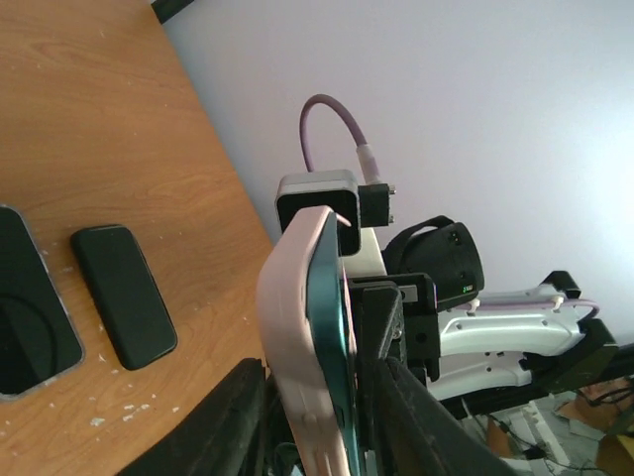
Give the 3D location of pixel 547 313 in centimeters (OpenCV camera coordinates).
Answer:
(23.5, 7.5, 38.6)

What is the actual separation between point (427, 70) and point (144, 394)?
0.691 meters

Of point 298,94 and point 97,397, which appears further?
point 298,94

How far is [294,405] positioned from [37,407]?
303 mm

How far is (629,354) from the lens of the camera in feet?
2.349

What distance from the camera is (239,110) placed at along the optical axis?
816 mm

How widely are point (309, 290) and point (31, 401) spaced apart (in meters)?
0.315

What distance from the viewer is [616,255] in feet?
2.307

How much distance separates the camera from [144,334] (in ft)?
1.320

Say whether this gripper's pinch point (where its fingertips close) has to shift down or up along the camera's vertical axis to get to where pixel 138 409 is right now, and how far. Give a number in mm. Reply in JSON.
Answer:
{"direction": "down", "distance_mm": 129}

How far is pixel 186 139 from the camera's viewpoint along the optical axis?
2.193ft

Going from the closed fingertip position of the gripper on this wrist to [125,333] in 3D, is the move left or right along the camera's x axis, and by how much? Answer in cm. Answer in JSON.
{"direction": "left", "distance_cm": 18.8}

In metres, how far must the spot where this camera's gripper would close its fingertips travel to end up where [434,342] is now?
0.154

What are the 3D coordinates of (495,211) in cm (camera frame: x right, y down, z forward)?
(34.9, -5.3, 73.9)

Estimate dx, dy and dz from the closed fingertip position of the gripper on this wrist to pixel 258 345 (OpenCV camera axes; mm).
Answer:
(-88, 131, 511)

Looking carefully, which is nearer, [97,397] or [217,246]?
[97,397]

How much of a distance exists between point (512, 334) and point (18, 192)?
0.484 metres

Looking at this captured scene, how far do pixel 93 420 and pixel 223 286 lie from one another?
27.8 cm

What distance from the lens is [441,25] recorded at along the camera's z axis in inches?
27.49

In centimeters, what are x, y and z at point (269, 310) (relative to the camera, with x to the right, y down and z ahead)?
(-1.0, 1.6, 8.5)

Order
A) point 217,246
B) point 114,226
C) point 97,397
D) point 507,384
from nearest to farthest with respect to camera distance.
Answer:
point 97,397, point 114,226, point 507,384, point 217,246

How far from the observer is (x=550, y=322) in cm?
38.2

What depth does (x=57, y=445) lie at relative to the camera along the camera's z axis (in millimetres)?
296

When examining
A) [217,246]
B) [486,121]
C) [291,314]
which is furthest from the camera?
[486,121]

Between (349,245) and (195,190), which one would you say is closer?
(349,245)

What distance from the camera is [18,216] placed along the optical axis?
12.94 inches

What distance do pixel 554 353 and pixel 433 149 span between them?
0.452m
